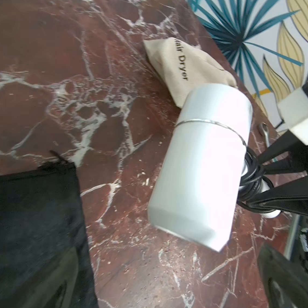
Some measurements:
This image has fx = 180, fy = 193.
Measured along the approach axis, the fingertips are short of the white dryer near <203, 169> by 1.7 in.
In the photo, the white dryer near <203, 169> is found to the right of the gripper.
